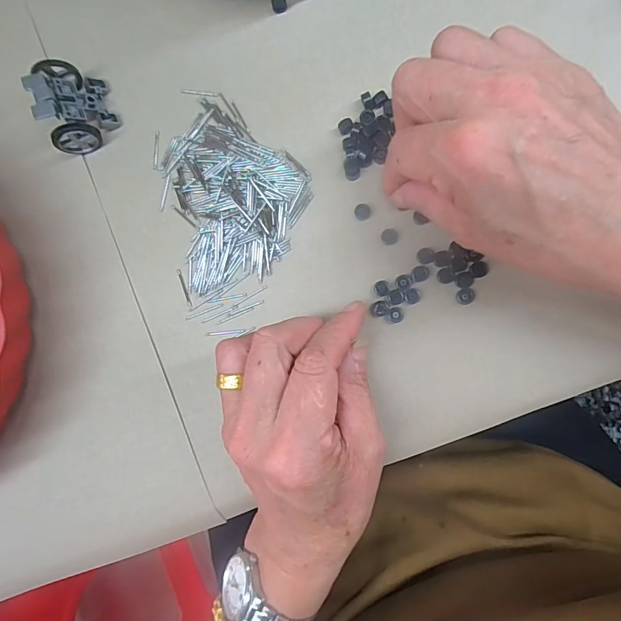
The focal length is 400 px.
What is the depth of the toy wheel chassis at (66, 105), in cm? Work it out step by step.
Endpoints: (55, 59), (88, 154)
Actual span: about 6.3 cm
Span in pixels = sqrt((88 - 55)^2 + (154 - 59)^2) = 101 px
Distance from the camera = focal length * actual span / span in pixels = 400 * 6.3 / 101 = 25.0 cm
